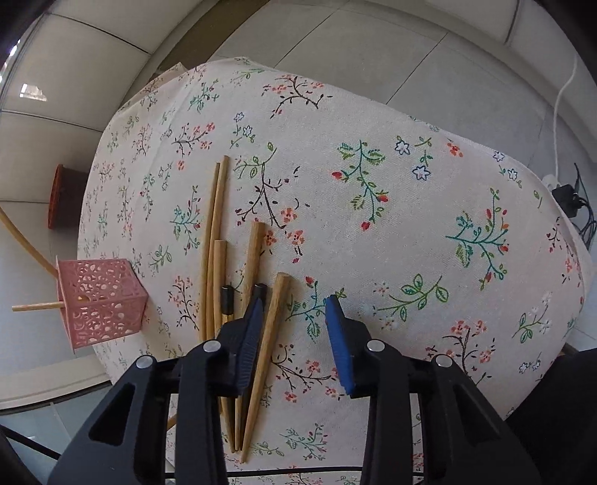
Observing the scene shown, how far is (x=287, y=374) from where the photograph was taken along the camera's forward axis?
0.485 ft

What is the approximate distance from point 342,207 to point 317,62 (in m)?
0.48

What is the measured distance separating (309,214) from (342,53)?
1.620ft

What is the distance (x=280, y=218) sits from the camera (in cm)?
14.8

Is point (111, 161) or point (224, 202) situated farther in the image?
point (111, 161)

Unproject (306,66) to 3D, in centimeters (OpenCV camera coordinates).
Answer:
(2.8, -41.6, 41.1)

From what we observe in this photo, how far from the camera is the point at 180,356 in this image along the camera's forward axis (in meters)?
0.20

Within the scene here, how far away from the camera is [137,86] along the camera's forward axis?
65.9cm

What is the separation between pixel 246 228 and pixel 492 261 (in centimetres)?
16.2

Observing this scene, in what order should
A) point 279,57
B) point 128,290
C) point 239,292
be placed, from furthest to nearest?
point 279,57, point 128,290, point 239,292

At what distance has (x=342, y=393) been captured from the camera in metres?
0.13

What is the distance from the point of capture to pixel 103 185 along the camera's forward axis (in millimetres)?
261

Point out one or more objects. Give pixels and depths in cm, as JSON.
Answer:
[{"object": "desk", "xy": [373, 187], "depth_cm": 12.4}]

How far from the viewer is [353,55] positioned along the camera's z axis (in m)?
0.37

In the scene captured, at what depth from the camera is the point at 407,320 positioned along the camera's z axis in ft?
0.39

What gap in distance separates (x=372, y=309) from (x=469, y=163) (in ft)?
0.35

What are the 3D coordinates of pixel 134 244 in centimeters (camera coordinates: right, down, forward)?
(-19.0, -0.2, 22.4)

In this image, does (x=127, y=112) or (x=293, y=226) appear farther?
(x=127, y=112)
